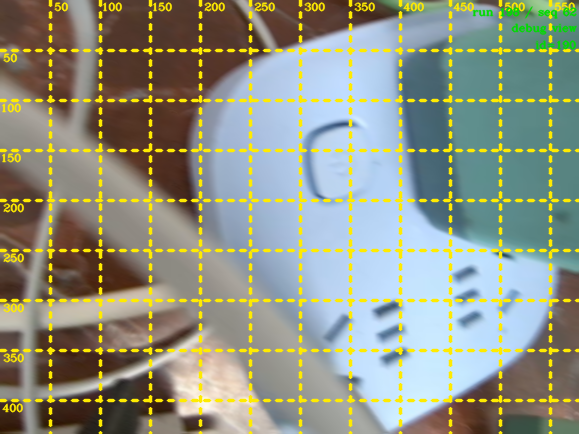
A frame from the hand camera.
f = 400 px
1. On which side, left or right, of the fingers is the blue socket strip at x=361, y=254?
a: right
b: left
a: right
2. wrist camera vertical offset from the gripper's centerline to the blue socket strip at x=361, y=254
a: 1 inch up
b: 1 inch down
a: 1 inch up
